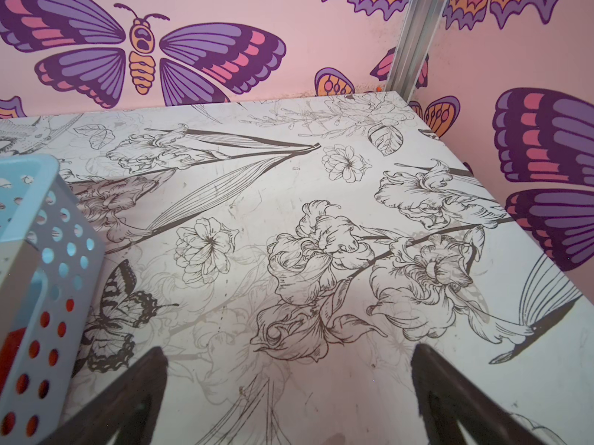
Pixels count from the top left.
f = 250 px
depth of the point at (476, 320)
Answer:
roughly 190 mm
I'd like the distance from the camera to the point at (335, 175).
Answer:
roughly 281 mm
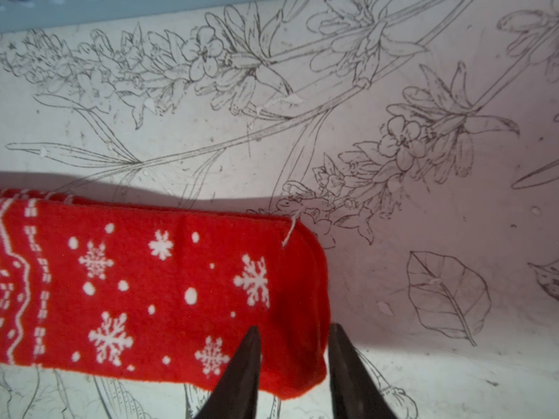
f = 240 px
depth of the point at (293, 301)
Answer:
roughly 109 mm
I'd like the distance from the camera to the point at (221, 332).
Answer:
roughly 116 mm
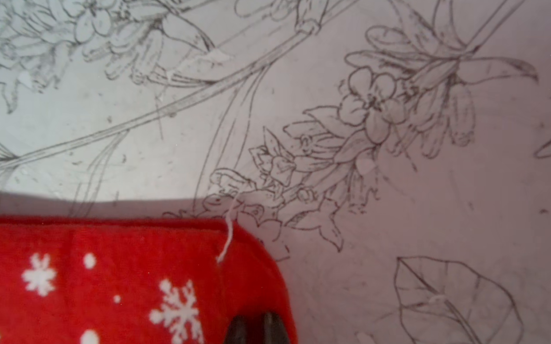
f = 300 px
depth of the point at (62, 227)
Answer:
roughly 95 mm
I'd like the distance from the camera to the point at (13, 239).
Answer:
roughly 92 mm
